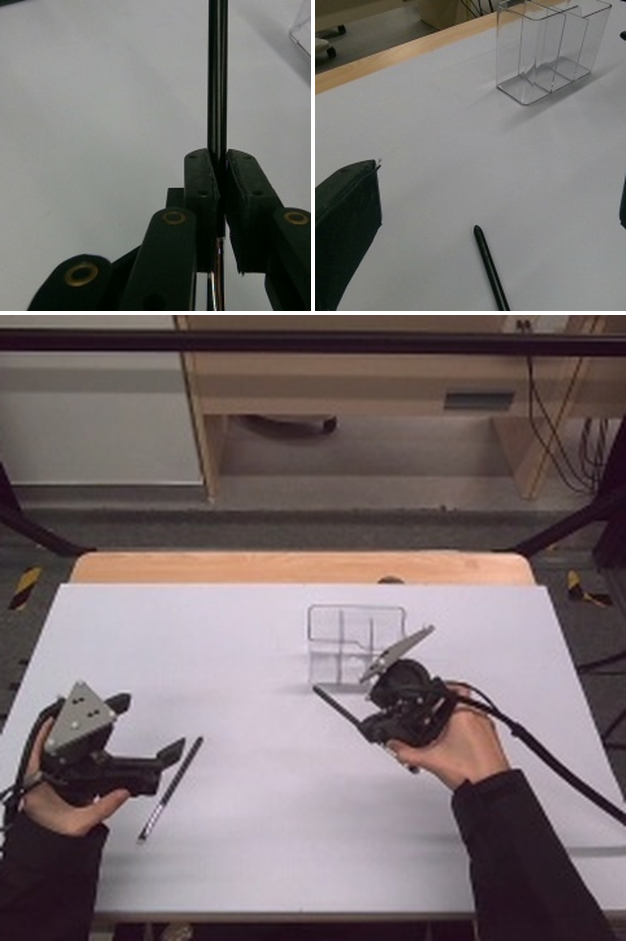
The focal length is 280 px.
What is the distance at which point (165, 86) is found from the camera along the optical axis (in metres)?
0.220

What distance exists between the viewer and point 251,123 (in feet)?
0.660

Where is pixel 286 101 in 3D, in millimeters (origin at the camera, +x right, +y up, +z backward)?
(99, 41, -200)

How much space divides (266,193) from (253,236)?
1.2 centimetres

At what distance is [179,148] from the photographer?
20.7 centimetres

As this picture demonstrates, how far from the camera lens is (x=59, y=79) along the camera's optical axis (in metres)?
0.236

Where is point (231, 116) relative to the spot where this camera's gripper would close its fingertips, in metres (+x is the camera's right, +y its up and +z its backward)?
(0.033, 0.036, -0.095)

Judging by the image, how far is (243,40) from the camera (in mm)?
217

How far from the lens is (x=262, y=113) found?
0.202 meters

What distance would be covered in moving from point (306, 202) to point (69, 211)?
0.167m

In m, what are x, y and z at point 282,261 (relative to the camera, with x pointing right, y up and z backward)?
(0.030, -0.025, -0.063)

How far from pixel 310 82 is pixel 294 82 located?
0.012 metres

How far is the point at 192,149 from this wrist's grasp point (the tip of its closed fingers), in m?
0.095

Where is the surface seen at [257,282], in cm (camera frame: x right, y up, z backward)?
(6.7, -8.3, -17.8)

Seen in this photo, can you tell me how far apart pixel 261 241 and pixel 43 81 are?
0.720ft

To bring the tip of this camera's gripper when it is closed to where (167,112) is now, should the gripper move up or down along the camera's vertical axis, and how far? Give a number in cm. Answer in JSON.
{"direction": "up", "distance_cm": 3.9}

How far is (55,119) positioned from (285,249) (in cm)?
20.6

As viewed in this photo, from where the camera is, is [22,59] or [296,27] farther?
[22,59]

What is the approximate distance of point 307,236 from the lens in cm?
5.8

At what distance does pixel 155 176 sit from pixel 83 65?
0.360 ft

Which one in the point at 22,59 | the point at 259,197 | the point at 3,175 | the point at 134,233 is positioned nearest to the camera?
the point at 259,197

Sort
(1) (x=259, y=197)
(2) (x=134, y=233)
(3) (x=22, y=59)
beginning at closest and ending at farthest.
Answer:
1. (1) (x=259, y=197)
2. (2) (x=134, y=233)
3. (3) (x=22, y=59)

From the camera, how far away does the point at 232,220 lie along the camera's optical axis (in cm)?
8.1

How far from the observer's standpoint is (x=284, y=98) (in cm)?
20.1

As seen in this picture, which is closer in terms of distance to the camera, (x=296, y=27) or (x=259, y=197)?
(x=259, y=197)

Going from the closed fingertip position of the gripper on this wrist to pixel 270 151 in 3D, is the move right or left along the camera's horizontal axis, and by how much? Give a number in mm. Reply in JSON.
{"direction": "right", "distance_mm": 59}

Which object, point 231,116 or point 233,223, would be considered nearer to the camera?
point 233,223
